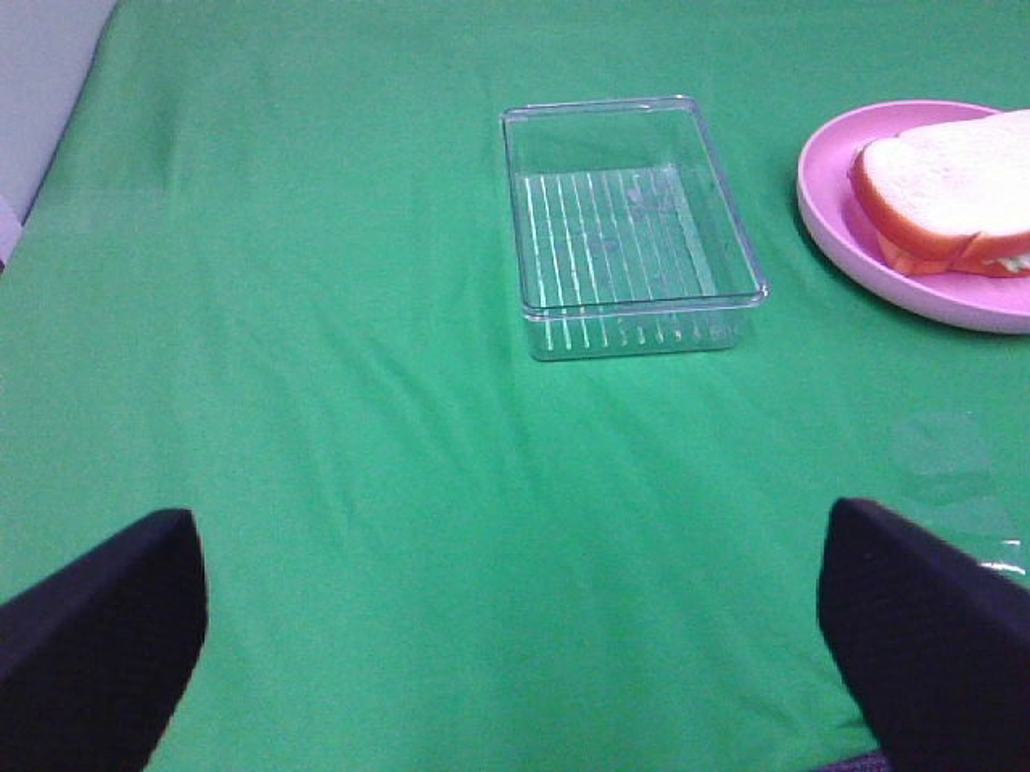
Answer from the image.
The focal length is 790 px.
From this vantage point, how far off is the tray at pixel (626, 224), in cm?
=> 53.5cm.
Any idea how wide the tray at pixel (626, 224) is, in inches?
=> 5.5in.
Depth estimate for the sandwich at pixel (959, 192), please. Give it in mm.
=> 495mm.
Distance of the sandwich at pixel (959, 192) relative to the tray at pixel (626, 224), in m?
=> 0.203m.
